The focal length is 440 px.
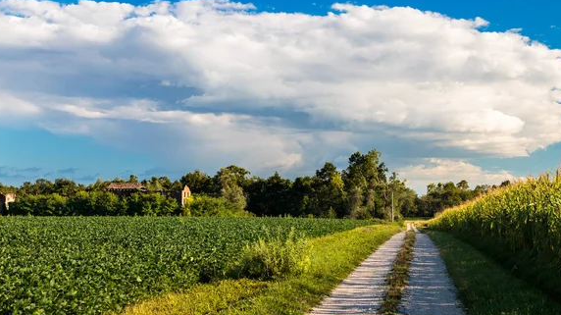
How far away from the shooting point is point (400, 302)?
37.7ft

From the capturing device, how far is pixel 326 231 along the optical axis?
136 feet

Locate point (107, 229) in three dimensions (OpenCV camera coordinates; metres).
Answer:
(-11.12, 4.61, 28.01)

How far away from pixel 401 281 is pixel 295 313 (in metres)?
5.49

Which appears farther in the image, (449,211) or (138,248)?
(449,211)

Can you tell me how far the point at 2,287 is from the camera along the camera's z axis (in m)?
8.44

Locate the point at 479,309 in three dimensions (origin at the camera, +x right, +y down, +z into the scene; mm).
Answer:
(4696, 3599, 10330)

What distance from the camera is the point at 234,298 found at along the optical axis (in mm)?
12368

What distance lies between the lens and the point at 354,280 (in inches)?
616

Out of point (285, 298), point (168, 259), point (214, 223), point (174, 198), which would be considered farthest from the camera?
point (174, 198)

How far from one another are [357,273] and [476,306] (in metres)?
6.91

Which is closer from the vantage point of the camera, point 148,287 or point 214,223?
point 148,287

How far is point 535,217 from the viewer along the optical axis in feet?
52.1

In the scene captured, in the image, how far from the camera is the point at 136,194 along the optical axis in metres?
77.7

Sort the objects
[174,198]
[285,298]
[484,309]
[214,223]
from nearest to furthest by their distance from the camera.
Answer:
[484,309]
[285,298]
[214,223]
[174,198]

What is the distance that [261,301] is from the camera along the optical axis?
11.4 meters

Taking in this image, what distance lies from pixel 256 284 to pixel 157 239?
7.27 m

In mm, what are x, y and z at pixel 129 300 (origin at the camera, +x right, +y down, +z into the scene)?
(-4092, 3895, 11847)

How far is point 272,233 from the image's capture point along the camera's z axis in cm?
2871

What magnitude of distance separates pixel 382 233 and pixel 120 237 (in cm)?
2889

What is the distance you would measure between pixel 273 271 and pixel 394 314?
20.3ft

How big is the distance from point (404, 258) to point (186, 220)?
3067cm

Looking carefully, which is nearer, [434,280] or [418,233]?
[434,280]
